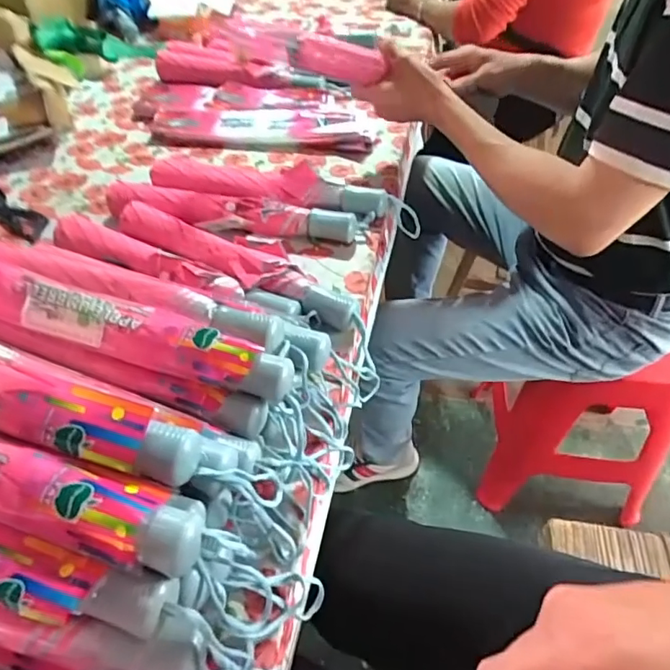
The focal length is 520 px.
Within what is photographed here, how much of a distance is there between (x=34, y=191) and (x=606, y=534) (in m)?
0.87

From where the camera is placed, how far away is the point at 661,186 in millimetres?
563

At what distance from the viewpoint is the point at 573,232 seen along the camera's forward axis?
612 mm

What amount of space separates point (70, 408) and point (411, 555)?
35.6 centimetres

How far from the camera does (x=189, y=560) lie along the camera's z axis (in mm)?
316

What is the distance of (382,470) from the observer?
1211mm

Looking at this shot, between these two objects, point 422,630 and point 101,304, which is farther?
point 422,630

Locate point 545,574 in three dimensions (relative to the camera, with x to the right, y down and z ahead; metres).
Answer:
(0.192, 0.220, 0.475)

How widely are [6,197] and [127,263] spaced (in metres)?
0.29

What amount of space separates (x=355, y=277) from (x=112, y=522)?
412 millimetres

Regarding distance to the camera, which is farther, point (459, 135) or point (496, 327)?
point (496, 327)

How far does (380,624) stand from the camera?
1.716ft

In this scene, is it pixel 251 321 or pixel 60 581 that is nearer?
pixel 60 581

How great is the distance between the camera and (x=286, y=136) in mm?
850

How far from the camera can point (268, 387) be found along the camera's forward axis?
425 mm

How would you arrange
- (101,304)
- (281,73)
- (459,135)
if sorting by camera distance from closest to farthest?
(101,304) < (459,135) < (281,73)

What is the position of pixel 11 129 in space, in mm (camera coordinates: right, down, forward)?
(-521, -331, 834)

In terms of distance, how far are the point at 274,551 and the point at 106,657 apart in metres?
0.14

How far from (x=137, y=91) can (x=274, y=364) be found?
32.64 inches

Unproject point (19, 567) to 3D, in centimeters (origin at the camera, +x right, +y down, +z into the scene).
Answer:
(-18.6, 13.7, 30.6)

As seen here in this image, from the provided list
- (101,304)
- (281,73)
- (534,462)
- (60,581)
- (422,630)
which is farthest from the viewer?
(534,462)

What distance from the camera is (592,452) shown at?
135.0cm

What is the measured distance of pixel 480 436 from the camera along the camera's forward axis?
1376mm
